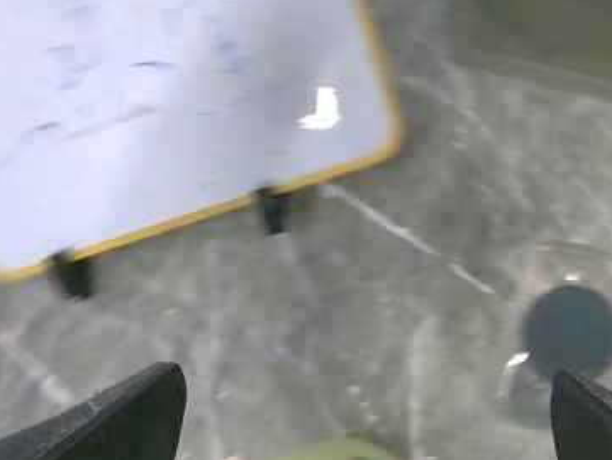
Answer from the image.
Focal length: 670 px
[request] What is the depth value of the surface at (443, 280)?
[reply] 41.8cm
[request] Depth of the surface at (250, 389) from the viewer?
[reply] 43.4cm
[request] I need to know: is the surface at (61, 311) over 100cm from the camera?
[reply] no
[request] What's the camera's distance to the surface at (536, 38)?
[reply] 41.8cm
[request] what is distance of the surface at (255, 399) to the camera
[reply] 43.1cm
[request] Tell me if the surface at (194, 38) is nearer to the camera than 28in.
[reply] yes
